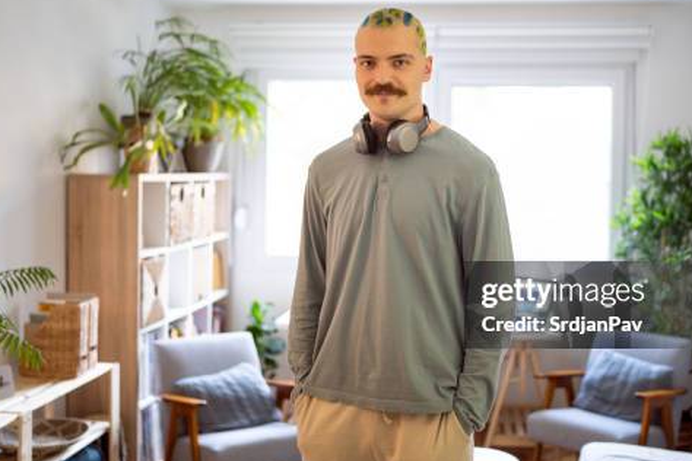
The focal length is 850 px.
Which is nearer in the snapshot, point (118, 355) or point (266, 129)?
point (118, 355)

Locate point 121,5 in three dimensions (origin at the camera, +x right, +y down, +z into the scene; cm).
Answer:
(-112, -113, 427)

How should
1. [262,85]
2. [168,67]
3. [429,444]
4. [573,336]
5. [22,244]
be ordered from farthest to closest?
[262,85] > [168,67] > [22,244] > [573,336] > [429,444]

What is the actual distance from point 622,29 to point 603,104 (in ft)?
1.43

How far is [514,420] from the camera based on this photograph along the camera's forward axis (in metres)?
4.68

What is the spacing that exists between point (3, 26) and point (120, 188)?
2.75 feet

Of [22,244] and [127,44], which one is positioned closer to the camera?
[22,244]

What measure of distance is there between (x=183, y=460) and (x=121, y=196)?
3.76 feet

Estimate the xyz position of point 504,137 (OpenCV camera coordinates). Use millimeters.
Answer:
(926, -542, 4919)

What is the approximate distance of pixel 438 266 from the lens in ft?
5.20

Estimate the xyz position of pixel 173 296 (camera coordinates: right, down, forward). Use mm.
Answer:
(-881, 338, 4392)

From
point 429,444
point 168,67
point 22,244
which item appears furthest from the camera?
point 168,67

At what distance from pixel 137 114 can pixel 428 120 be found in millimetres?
2673

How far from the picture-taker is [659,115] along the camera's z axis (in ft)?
15.6

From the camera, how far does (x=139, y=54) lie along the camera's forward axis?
4.33m

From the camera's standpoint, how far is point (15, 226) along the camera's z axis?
335 centimetres

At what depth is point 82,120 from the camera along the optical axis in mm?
3904

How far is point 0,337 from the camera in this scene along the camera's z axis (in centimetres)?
265

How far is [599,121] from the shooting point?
484cm

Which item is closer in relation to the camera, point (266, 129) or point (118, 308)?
point (118, 308)

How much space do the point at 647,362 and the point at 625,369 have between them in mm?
123

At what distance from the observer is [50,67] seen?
3.58 meters

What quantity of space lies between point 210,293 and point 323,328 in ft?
10.4
